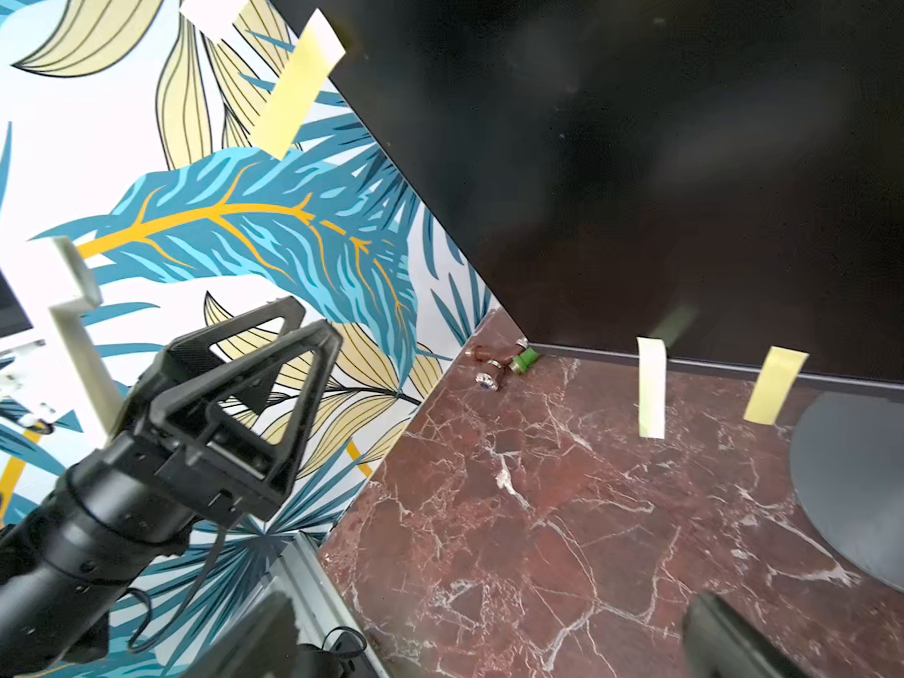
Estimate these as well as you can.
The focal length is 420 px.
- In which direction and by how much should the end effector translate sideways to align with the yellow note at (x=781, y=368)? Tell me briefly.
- Around 192 millimetres to the right.
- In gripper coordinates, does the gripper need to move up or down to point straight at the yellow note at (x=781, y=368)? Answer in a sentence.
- You'd move down.
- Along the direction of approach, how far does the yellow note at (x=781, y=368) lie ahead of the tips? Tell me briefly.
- Still 190 millimetres.
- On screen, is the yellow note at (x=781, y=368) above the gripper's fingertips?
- Yes.
